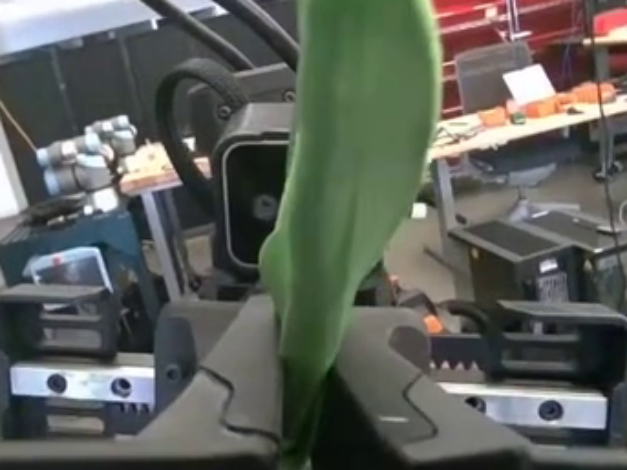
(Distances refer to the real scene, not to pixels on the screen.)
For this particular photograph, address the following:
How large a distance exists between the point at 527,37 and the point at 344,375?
15.126ft

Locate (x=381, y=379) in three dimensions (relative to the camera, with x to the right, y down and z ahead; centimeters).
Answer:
(0.8, 1.8, 7.6)

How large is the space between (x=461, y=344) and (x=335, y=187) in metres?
0.12

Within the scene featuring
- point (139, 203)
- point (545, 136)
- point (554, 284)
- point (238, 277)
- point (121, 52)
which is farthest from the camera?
point (121, 52)

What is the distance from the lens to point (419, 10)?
63 millimetres

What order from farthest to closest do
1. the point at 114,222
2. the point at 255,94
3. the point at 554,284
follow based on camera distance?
the point at 114,222 → the point at 554,284 → the point at 255,94

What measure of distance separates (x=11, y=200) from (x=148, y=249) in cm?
271.2

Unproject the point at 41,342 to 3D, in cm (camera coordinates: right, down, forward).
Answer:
(-8.4, 3.3, 17.4)

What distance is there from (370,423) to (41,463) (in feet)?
0.13

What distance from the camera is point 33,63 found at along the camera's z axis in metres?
4.09

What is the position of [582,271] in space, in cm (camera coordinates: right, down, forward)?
(90.4, 12.3, 214.4)

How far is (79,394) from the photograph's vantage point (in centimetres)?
16.6

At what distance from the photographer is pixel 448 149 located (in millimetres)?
2853

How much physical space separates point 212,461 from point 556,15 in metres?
4.78

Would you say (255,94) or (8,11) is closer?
(255,94)

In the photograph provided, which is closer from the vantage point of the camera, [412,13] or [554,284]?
[412,13]

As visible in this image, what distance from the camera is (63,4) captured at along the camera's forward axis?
14.571 feet

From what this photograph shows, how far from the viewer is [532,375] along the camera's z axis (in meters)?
0.18

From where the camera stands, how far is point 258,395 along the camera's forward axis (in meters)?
0.07

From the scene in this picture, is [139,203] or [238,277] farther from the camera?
[139,203]

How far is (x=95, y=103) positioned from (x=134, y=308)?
2.08m

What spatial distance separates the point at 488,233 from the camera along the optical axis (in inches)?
94.32

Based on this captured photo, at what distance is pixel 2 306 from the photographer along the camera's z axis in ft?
0.55
